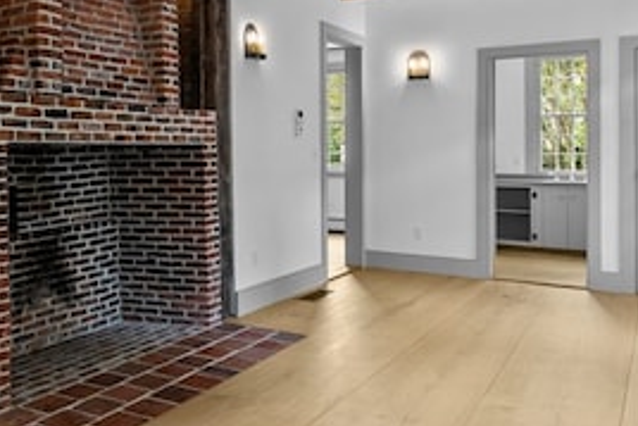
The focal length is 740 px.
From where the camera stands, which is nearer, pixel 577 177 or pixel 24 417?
pixel 24 417

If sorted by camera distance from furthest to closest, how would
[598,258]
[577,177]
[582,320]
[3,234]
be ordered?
[577,177]
[598,258]
[582,320]
[3,234]

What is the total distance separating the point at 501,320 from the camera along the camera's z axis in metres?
5.66

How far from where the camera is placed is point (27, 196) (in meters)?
4.46

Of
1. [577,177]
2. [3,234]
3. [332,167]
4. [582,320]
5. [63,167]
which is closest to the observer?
[3,234]

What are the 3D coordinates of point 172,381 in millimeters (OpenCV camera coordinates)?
(-786, 884, 3975)

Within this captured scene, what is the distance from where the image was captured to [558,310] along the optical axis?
19.8 ft

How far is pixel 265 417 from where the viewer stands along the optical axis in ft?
11.6

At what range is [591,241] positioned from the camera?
6.91 meters

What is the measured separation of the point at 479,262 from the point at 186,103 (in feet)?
11.1

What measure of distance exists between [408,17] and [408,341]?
361cm

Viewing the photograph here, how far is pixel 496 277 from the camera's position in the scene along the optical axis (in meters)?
7.35

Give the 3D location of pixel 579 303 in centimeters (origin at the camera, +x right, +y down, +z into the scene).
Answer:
(191, 64, 634)

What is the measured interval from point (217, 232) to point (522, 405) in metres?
2.21

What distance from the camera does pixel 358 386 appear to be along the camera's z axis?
4.05 meters

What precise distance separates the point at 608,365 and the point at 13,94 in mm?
3577

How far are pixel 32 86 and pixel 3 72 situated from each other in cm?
23

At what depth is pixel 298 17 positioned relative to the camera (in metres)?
6.24

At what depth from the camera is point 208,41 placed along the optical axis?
16.7 feet

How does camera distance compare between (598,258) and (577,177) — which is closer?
(598,258)

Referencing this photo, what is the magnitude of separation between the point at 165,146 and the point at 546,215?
17.4 feet

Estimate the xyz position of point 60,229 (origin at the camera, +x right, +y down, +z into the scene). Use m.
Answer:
(-1.71, 0.12, 4.75)

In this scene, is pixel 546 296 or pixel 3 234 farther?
pixel 546 296
